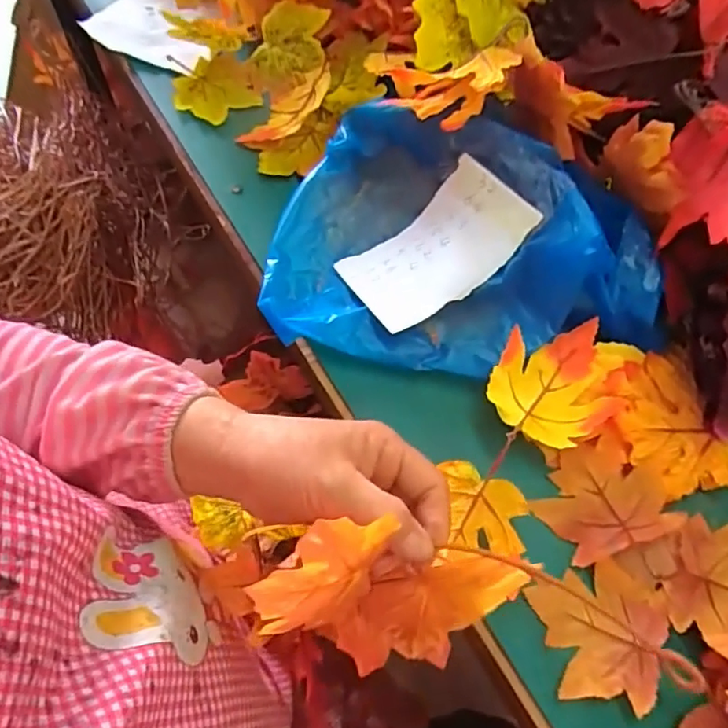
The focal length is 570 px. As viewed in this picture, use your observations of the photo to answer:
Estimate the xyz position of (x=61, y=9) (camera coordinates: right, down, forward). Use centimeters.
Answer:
(-46.9, -54.9, 87.0)

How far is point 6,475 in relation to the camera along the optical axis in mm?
214

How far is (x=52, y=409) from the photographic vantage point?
304 mm

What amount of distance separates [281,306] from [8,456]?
9.05 inches

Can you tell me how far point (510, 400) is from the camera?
1.289 ft

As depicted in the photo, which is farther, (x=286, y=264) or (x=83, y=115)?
(x=83, y=115)

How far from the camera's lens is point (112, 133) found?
3.285 ft

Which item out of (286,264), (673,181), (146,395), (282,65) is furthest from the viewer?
(282,65)

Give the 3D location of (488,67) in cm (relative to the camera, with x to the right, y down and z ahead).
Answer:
(8.9, -21.1, 40.6)

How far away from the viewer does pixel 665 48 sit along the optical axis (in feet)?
1.416

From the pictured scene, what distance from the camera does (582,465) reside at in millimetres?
391

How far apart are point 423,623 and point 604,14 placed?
1.535ft

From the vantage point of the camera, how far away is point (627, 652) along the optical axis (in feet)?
1.103

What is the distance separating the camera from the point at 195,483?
0.305m

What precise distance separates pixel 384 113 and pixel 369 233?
9.4 centimetres

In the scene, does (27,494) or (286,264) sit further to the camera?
(286,264)

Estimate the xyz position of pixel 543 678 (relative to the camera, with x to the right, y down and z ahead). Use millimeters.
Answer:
(105, 184, 335)

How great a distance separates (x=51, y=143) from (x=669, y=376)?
871 mm

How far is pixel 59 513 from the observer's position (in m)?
0.235

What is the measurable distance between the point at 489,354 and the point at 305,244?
16.8 centimetres

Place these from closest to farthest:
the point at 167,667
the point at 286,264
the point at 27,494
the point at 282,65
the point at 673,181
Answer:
the point at 27,494, the point at 167,667, the point at 673,181, the point at 286,264, the point at 282,65

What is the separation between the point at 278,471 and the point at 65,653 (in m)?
0.112
